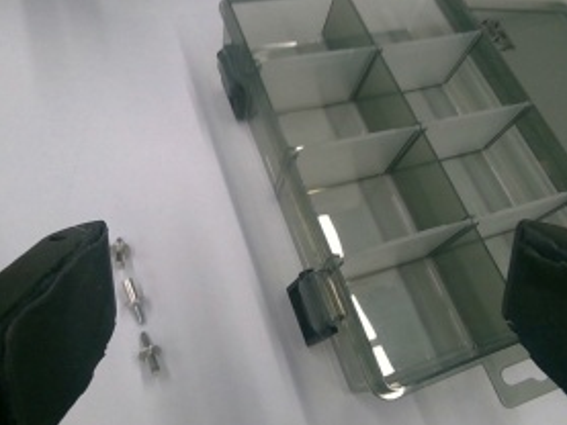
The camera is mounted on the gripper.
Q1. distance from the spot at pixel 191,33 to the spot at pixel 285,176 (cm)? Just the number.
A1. 12.3

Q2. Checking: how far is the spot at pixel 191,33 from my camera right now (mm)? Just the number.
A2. 254

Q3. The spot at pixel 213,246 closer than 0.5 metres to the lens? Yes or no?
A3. yes

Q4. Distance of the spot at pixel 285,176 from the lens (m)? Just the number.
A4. 0.187

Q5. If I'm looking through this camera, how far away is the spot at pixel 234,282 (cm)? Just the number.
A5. 19.8

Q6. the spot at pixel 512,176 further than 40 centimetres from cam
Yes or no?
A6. no

